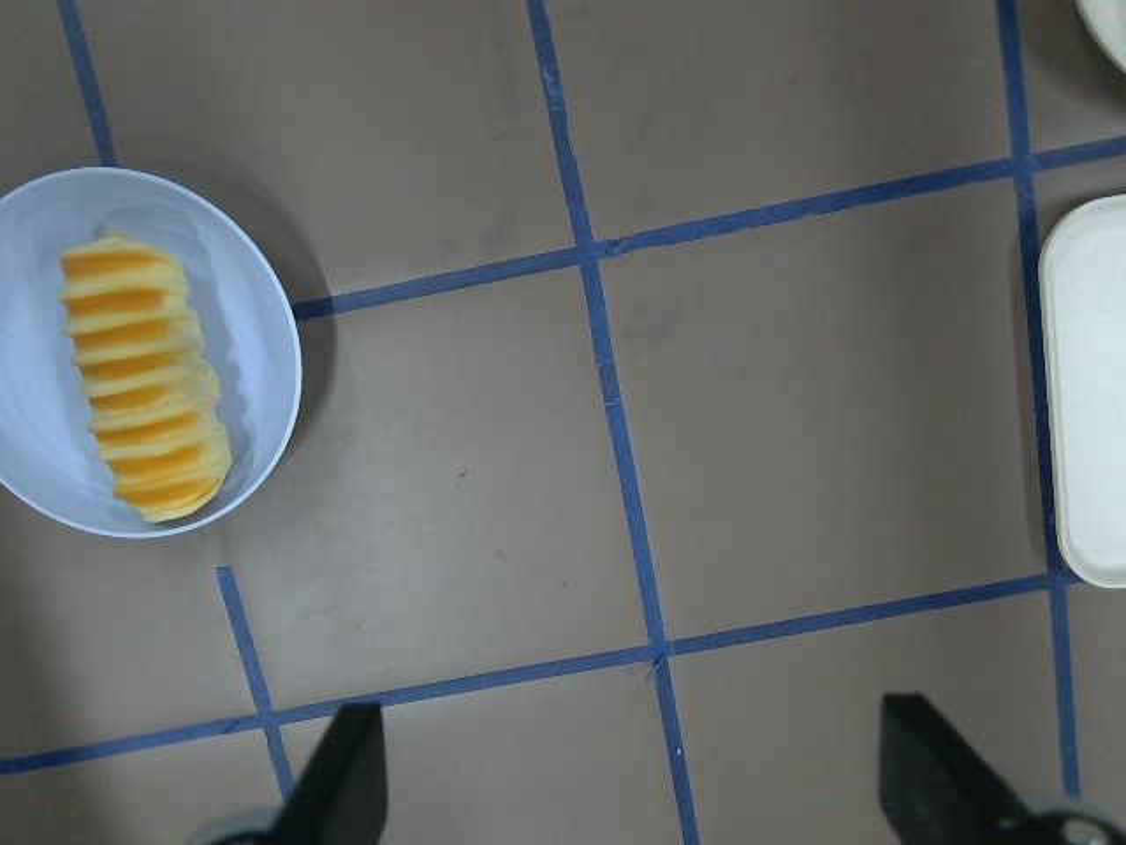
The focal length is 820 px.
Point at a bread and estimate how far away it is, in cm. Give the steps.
Location: (146, 377)
Opposite edges: (110, 235), (183, 514)
Span in the image = √((183 − 110)² + (514 − 235)²) = 288 px
Actual span ≈ 15.1 cm
Distance from the camera = focal length × actual span ÷ span in the image = 820 × 15.1 ÷ 288 = 43.0 cm
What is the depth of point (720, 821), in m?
0.519
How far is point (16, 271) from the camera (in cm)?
45.2
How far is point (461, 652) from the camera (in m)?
0.498
